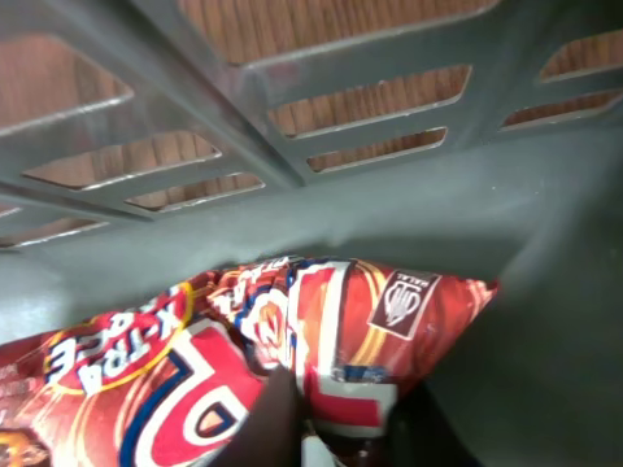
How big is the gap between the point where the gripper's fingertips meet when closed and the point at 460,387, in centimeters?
3.4

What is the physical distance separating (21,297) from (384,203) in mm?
105

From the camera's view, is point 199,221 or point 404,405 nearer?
point 404,405

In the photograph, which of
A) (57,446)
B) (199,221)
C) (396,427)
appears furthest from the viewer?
(199,221)

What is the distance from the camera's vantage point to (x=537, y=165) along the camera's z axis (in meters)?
0.098

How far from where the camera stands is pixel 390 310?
0.075 metres

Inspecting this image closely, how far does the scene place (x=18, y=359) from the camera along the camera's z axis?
0.097 metres

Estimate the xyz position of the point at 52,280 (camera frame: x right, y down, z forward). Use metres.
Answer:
(-0.072, 0.013, 0.121)

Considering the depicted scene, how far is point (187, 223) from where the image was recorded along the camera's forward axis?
11.4 centimetres

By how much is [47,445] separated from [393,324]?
0.077 metres

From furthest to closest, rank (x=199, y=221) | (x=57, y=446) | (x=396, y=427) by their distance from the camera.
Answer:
(x=199, y=221), (x=57, y=446), (x=396, y=427)

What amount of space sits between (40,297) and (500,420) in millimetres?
127

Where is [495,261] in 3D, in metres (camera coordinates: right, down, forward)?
(0.045, 0.007, 0.100)

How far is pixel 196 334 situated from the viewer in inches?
3.60

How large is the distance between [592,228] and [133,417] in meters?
0.110

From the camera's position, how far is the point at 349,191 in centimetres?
10.6

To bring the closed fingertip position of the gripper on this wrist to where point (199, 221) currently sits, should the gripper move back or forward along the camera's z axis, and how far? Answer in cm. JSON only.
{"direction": "forward", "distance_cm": 1.8}

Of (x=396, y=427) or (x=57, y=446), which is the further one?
(x=57, y=446)

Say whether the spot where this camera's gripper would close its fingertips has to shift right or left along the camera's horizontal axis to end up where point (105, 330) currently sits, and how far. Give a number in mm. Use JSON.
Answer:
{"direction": "left", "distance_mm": 50}

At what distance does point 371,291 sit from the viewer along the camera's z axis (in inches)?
3.02

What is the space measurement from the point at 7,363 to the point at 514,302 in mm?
118

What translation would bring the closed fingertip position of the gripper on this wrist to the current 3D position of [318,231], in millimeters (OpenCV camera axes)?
(-2, -34, 12)

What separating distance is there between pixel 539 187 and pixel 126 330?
101mm

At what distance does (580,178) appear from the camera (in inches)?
3.81

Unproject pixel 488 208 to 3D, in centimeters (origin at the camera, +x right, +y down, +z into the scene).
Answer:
(4.3, -0.6, 10.0)

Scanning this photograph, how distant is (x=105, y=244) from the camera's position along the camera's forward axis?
0.385 ft

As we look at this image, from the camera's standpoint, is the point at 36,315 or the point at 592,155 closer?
the point at 592,155
